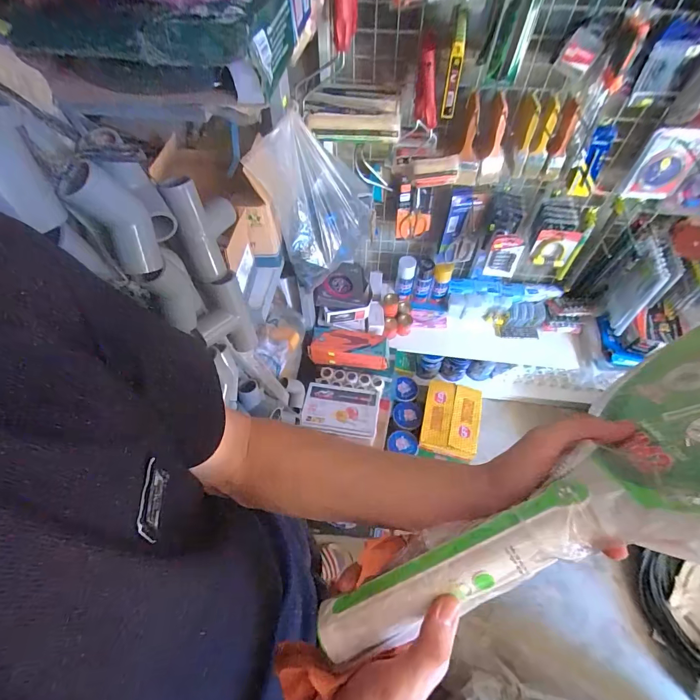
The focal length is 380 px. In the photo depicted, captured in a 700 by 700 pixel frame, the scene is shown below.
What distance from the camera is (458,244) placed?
4.189 ft

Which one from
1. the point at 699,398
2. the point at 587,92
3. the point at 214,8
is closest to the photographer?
the point at 699,398

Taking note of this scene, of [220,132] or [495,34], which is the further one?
[220,132]

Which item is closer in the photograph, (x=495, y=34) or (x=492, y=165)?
(x=495, y=34)

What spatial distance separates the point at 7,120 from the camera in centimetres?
23.1

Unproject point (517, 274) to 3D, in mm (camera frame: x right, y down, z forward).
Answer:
(639, -289, 1441)

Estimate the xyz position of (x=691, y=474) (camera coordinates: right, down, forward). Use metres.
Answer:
(0.209, 0.077, 0.231)

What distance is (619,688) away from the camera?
117.8 centimetres

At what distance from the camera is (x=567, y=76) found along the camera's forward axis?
35.08 inches

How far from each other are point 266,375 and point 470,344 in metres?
0.90

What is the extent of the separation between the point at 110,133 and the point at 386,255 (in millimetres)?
1200

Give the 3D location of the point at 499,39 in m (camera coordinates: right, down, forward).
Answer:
(0.316, -0.659, 0.801)

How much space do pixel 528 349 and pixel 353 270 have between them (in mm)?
739

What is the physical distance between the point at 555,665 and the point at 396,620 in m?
1.30

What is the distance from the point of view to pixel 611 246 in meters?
1.25

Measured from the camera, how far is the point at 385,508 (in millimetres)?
331

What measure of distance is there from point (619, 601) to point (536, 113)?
5.078 ft

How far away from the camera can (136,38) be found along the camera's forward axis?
398 millimetres

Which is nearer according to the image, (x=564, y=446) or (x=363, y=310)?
(x=564, y=446)

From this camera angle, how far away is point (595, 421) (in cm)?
28.9

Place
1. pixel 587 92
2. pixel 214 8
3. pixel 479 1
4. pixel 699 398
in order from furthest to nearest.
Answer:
1. pixel 587 92
2. pixel 479 1
3. pixel 214 8
4. pixel 699 398

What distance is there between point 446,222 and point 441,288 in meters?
0.29

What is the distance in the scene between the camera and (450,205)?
1.18 metres
